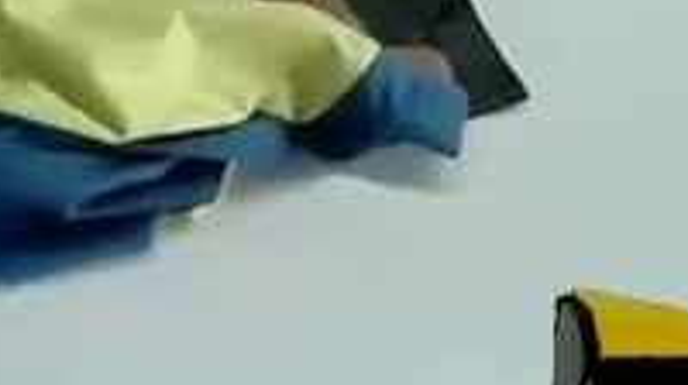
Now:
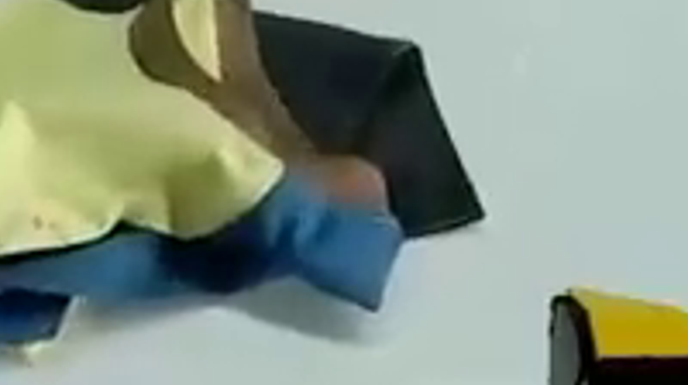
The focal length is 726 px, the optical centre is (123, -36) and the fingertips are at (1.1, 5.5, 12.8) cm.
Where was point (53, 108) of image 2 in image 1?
[209, 13]
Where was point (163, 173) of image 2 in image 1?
[289, 64]
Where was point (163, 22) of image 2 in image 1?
out of view
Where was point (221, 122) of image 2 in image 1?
[330, 19]
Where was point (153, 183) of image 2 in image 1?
[281, 74]
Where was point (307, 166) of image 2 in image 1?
[394, 50]
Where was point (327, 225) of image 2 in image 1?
[413, 90]
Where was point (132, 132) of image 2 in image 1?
[267, 28]
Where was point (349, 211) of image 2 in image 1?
[427, 80]
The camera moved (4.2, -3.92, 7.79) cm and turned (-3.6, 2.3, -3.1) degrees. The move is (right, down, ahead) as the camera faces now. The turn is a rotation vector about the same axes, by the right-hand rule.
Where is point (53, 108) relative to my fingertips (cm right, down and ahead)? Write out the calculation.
Same point in image 1: (209, 13)
Lens distortion: small
With the camera's turn undone = (209, 13) rotated by (3.6, -2.3, 3.1) degrees = (178, -29)
Shift in y = -29 - 108 = -137 px
Pixels from centre = -29 - (-36) = 7 px
Depth = (focal length * move down - pixels from centre * move ahead) / shift = (726 * (-3.92) - 7 * 7.79) / (-137) = (-2845.92 - 54.53) / (-137) = -2900.45 / (-137) = 21.2 cm
Right of the camera = (x - centre x) * depth / focal length = (53 - 123) * 21.2 / 726 = -2.0 cm
Down from the camera = (y - centre y) * depth / focal length = (108 - (-36)) * 21.2 / 726 = 4.2 cm
From the fingertips = (right, down, depth) - fingertips = (-2.0, 4.2, 21.2) - (1.1, 5.5, 12.8) = (-3.1, -1.3, 8.4) cm
If I closed now, would that point be between the fingertips? no
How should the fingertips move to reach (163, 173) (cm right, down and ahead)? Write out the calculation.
Same point in image 1: (289, 64)
Lens distortion: small
With the camera's turn undone = (289, 64) rotated by (3.6, -2.3, 3.1) degrees = (253, 25)
Shift in y = 25 - 173 = -148 px
Pixels from centre = 25 - (-36) = 61 px
Depth = (focal length * move down - pixels from centre * move ahead) / shift = (726 * (-3.92) - 61 * 7.79) / (-148) = (-2845.92 - 475.19) / (-148) = -3321.11 / (-148) = 22.4 cm
Right of the camera ~ 1.3 cm
Down from the camera ~ 6.7 cm
From the fingertips = (right, down, depth) - fingertips = (1.3, 6.7, 22.4) - (1.1, 5.5, 12.8) = (0.2, 1.2, 9.6) cm
If I closed now, would that point be between the fingertips? no
